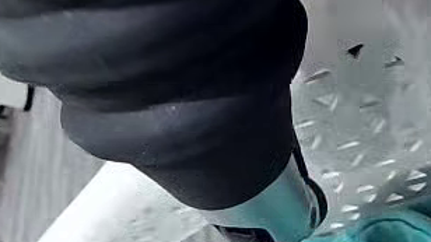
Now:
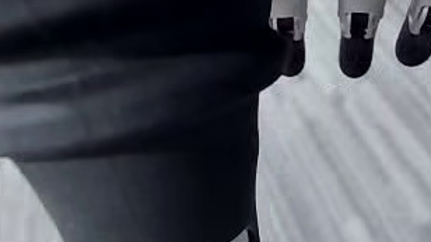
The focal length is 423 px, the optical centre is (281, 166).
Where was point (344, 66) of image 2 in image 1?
moved
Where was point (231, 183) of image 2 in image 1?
on the gripper
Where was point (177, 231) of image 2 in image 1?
on the gripper
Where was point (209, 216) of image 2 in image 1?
on the gripper
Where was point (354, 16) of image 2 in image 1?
moved
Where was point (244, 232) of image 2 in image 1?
on the gripper
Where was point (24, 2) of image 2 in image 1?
on the gripper
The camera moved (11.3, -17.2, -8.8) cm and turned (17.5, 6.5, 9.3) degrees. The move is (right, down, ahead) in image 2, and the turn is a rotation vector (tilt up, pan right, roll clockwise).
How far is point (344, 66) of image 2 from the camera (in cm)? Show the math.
In image 1: it moved, so can't triangulate
Depth ≈ 19.5 cm
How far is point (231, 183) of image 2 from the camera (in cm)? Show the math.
In image 1: it moves with the camera, so can't triangulate
Depth ≈ 6.7 cm
